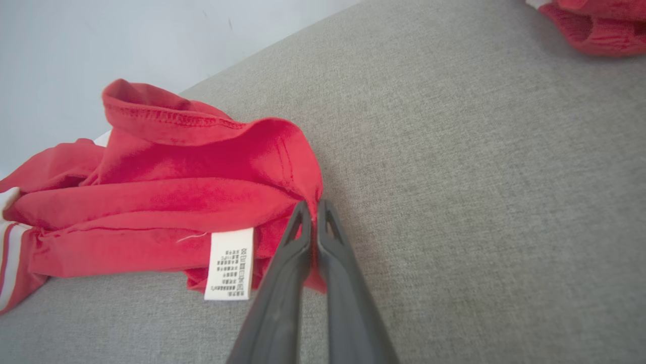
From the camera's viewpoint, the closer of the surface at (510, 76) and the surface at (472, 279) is the surface at (472, 279).
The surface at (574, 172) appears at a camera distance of 8.0 centimeters.
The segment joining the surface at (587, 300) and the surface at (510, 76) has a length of 8.7 centimeters.
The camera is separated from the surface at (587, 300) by 6.6 centimeters.
